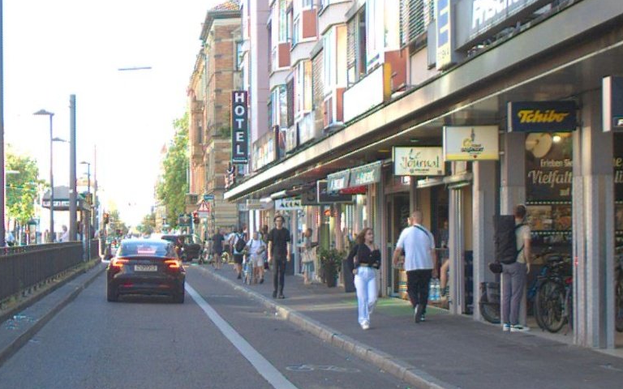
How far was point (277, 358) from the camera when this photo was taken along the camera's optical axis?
18.4m

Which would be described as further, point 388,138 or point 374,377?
point 388,138

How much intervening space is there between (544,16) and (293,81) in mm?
30162

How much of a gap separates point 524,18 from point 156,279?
15898 mm

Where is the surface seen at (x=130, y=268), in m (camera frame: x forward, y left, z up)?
(29.64, 4.12, -1.61)

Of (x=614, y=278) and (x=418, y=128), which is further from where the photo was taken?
(x=418, y=128)

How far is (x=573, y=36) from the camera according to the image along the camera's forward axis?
1366 cm

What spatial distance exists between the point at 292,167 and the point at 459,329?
16.8 m

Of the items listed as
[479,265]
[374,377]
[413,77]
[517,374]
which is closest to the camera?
[517,374]

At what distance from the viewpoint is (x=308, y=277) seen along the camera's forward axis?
39.2 meters

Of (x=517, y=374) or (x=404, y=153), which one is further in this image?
(x=404, y=153)

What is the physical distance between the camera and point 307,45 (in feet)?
133

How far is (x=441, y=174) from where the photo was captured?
76.7 ft

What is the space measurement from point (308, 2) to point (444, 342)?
23.1 meters

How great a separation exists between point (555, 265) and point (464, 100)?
271 centimetres

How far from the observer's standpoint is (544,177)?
21.8m

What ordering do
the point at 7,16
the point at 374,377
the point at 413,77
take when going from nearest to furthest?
the point at 374,377
the point at 7,16
the point at 413,77

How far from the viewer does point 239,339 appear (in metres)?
22.1

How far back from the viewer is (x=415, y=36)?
2671cm

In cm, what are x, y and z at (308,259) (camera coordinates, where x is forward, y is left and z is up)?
(3913, 10, -185)

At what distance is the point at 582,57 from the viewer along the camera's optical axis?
13867 millimetres

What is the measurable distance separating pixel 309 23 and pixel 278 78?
23.4 ft

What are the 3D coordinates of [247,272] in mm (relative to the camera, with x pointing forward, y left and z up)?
(42576, 2080, -2423)
